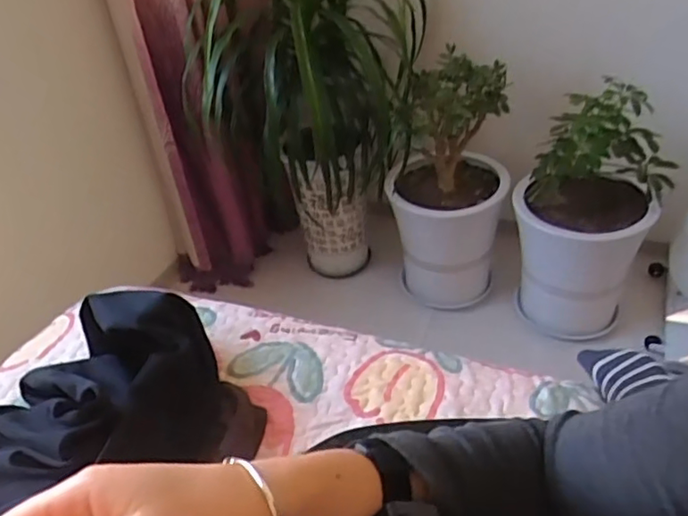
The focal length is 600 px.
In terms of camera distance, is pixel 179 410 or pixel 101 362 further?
pixel 101 362

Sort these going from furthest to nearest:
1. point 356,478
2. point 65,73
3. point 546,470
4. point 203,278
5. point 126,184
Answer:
point 203,278 > point 126,184 > point 65,73 > point 546,470 > point 356,478

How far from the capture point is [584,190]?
1519mm

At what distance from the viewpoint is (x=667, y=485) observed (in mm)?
299

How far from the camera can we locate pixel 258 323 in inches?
35.75

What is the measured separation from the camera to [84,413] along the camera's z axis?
2.067 feet

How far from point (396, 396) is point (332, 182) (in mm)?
913

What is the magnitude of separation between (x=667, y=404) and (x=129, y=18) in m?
1.39

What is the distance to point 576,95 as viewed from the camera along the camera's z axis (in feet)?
4.84

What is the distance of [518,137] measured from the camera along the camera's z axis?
159.0cm

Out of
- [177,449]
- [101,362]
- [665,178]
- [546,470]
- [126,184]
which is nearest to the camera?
[546,470]

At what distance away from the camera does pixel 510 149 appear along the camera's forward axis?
64.26 inches

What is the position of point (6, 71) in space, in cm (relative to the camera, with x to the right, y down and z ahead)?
(-79.8, -44.0, 142.2)

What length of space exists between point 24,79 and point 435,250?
3.593 ft

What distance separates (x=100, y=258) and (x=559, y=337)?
1.29m

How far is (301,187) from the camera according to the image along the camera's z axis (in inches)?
65.26

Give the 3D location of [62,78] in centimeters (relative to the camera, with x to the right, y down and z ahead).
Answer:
(-67.7, -43.2, 144.3)

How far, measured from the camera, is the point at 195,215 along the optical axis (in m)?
1.73

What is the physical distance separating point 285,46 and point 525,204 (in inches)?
26.73

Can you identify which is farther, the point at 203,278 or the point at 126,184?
the point at 203,278

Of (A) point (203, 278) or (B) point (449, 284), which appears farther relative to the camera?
(A) point (203, 278)

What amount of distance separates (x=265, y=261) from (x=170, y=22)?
2.524ft

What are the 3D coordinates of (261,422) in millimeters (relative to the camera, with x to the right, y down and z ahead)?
(-103, 205, 747)
